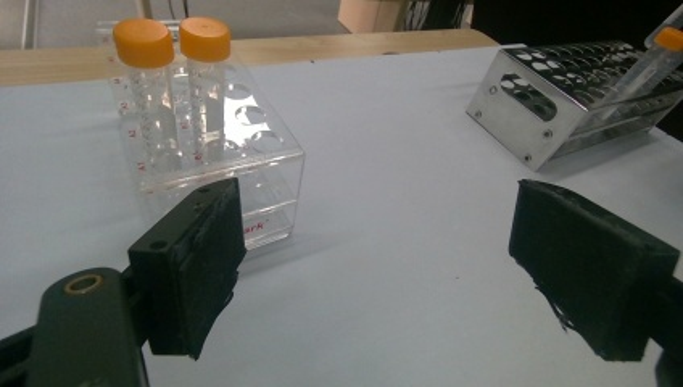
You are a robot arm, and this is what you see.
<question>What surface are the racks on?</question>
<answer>a white tabletop</answer>
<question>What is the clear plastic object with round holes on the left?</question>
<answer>a test tube rack</answer>
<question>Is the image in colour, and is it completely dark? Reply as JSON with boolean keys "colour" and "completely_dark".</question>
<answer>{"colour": true, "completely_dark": false}</answer>
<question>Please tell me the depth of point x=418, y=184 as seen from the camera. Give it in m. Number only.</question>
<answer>0.29</answer>
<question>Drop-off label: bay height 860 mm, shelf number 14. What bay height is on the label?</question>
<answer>860 mm</answer>
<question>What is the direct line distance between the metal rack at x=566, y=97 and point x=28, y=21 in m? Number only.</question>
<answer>2.12</answer>
